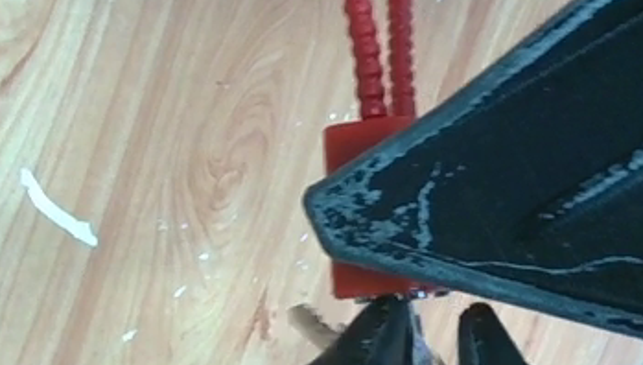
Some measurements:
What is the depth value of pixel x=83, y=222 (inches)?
10 in
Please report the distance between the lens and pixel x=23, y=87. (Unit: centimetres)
22 cm
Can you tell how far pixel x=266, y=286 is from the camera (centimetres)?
31 cm
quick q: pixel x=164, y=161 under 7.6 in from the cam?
No
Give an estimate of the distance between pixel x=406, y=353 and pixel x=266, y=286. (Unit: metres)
0.17 m
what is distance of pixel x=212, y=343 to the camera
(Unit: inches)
12 in
